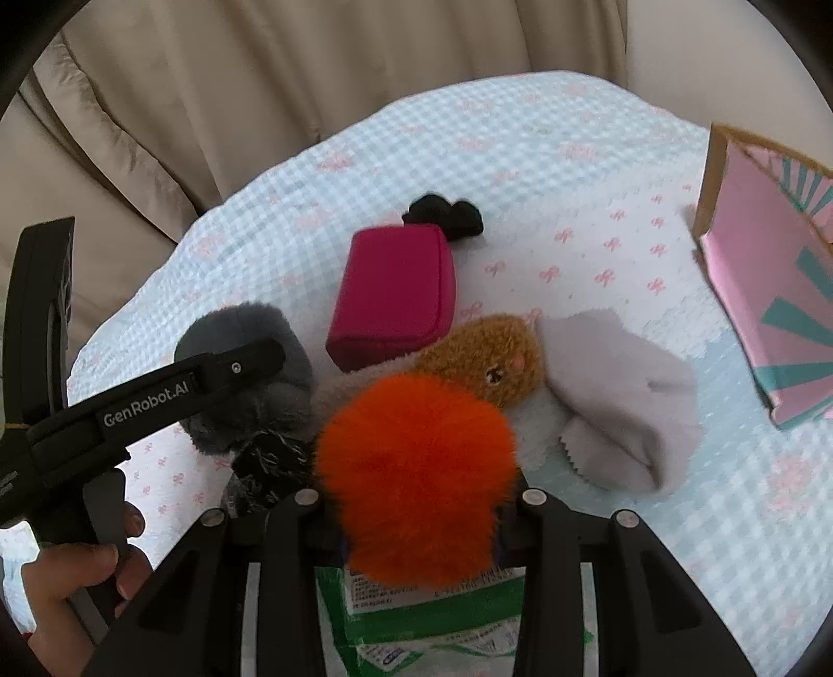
Input: If the camera may only move in a straight line, which of the green wipes packet seen at (427, 625) or the black scrunchie is the shorter trip to bump?
Output: The green wipes packet
Input: Measuring distance in pixels from the image's bottom edge, which of the brown plush toy or the green wipes packet seen at (427, 625) is closer?
Output: The green wipes packet
Input: Say someone nudges the pale grey cloth seen at (620, 406) straight toward the middle of the picture. Would it slide left or right?
Output: Left
Input: If two balls were rolled at equal speed straight from the camera, one to the orange pompom and one to the magenta pouch, which object would be hit first, the magenta pouch or the orange pompom?
Output: The orange pompom
Input: If the camera's far clipping plane were pulled steadily inward, which of the green wipes packet seen at (427, 625) or the brown plush toy would get clipped first?
Output: The brown plush toy
